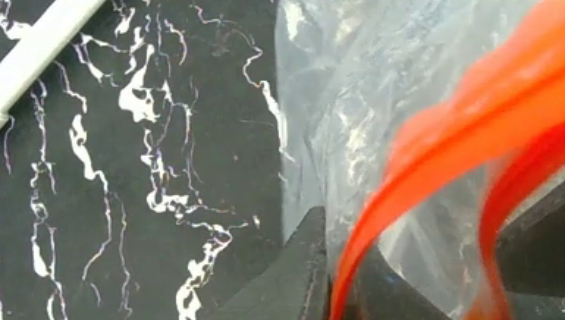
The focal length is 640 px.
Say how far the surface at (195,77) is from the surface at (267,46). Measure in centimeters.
5.5 centimeters.
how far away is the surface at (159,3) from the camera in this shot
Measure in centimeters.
46.6 centimeters.
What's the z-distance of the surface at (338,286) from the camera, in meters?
0.105 meters.
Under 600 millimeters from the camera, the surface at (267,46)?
Yes.
